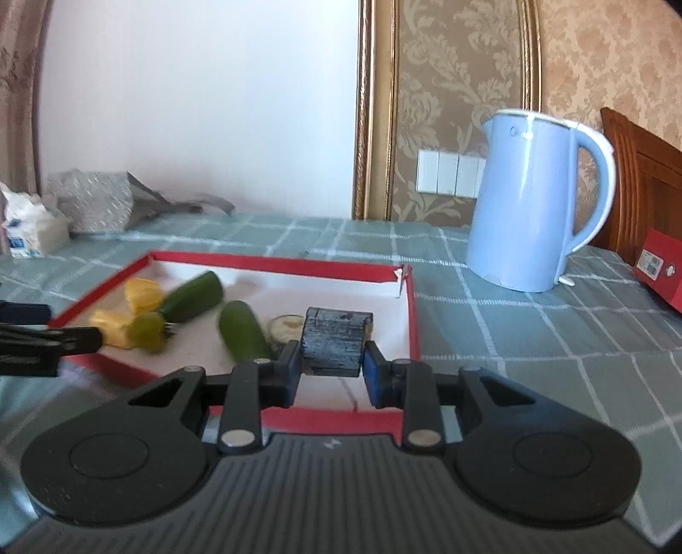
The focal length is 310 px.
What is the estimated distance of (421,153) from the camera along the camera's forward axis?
0.612 meters

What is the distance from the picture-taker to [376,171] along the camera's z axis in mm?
634

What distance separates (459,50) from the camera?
1.678 ft

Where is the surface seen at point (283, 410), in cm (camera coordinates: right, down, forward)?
(-2.6, 7.8, 16.5)

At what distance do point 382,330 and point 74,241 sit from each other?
2.031 ft

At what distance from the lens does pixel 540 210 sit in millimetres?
335

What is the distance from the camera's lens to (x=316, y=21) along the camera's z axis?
594 mm

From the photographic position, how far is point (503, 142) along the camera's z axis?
1.138 feet

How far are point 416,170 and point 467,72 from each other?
0.831 ft

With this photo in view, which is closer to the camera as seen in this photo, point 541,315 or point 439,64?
point 541,315

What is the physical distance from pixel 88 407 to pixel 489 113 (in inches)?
30.95

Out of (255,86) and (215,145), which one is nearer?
(255,86)

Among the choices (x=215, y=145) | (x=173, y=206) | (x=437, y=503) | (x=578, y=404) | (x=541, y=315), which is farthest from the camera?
(x=215, y=145)

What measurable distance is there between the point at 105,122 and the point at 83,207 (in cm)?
45.9

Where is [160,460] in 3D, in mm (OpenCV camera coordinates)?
(-31, 35, 45)

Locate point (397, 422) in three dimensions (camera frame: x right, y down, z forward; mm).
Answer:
(37, 85, 160)

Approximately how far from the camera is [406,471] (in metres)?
0.047

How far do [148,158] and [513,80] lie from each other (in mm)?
969

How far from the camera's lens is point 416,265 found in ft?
1.408

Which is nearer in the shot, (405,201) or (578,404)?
(578,404)

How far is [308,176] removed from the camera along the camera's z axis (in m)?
0.755

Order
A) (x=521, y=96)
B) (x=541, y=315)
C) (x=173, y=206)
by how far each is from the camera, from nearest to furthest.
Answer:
(x=541, y=315), (x=521, y=96), (x=173, y=206)

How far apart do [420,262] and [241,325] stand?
0.935 ft
